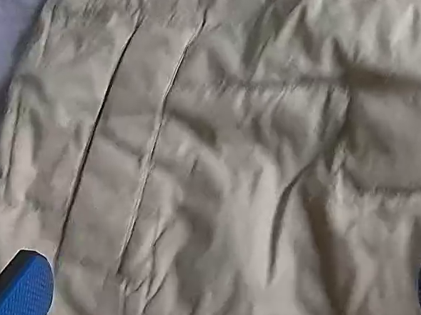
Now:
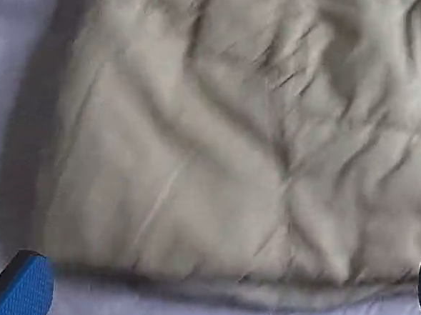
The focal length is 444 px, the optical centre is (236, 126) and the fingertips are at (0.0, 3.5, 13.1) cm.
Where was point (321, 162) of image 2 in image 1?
out of view
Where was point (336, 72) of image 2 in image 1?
[184, 279]
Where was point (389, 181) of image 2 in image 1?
out of view
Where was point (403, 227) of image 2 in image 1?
out of view
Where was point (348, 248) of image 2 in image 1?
out of view
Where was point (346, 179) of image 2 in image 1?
out of view
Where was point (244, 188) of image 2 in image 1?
out of view
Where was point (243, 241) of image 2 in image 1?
out of view
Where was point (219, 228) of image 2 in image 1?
out of view
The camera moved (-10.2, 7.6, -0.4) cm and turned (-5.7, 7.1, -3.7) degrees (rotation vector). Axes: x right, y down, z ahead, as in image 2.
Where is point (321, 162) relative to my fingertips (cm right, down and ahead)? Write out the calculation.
In image 1: out of view, so can't triangulate
Depth ≈ 19.4 cm
Right of the camera = (x - centre x) * depth / focal length = (321 - 236) * 19.4 / 444 = 3.7 cm
Down from the camera = (y - centre y) * depth / focal length = (162 - 126) * 19.4 / 444 = 1.6 cm
Offset = (right, down, depth) - fingertips = (3.7, 1.6, 19.4) - (0.0, 3.5, 13.1) = (3.7, -1.9, 6.3) cm
Is that point where the fingertips would close? no
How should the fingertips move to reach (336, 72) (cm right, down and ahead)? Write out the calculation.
In image 1: (184, 279)
Lens distortion: small
Without the rotation = (184, 279) rotated by (5.7, -7.1, 3.7) degrees = (121, 229)
Parallax in x = 121 - 336 = -215 px
Pixels from centre = 121 - 236 = -115 px
Depth = (focal length * move right - pixels from centre * move ahead) / parallax = (444 * (-10.2) - (-115) * (-0.4)) / (-215) = (-4528.8 - 46) / (-215) = -4574.8 / (-215) = 21.3 cm
Right of the camera ≈ 4.9 cm
Down from the camera ≈ -2.7 cm
Offset = (right, down, depth) - fingertips = (4.9, -2.7, 21.3) - (0.0, 3.5, 13.1) = (4.9, -6.2, 8.2) cm
Is that point where the fingertips would close? no
